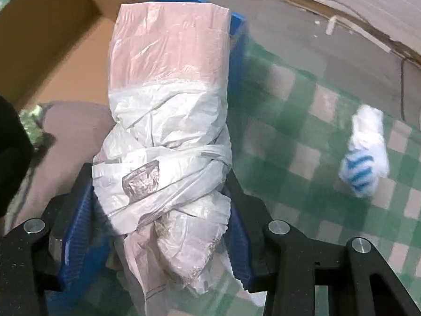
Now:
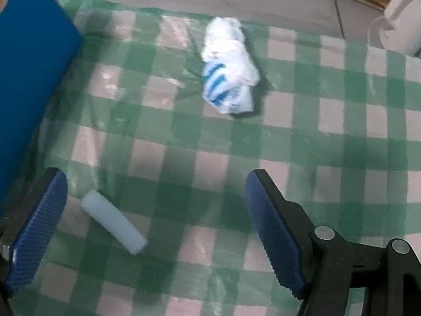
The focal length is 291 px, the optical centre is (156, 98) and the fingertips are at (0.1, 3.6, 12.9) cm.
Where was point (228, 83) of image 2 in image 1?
[371, 175]
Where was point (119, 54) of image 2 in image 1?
[273, 112]
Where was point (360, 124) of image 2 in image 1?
out of view
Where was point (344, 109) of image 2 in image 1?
out of view
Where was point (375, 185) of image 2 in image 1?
out of view
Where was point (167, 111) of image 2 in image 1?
[307, 180]
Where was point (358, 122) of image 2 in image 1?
out of view
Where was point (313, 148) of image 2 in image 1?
[396, 228]
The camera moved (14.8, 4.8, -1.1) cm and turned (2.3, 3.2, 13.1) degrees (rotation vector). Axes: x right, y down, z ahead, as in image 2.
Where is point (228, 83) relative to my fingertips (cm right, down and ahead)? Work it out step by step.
In image 1: (371, 175)
Lens distortion: too large to triangulate
Depth by eye ≈ 23.8 cm
Right of the camera ≈ 6.1 cm
Down from the camera ≈ -1.2 cm
From the fingertips = (right, down, depth) - fingertips = (6.1, -1.2, 23.8) - (0.1, 3.6, 12.9) = (6.0, -4.8, 10.9) cm
Between the fingers? no
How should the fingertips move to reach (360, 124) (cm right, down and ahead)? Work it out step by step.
In image 1: out of view, so can't triangulate
Depth by eye ≈ 24.9 cm
Right of the camera ≈ 21.3 cm
Down from the camera ≈ 2.7 cm
From the fingertips = (right, down, depth) - fingertips = (21.3, 2.7, 24.9) - (0.1, 3.6, 12.9) = (21.2, -0.9, 12.0) cm
Between the fingers? no
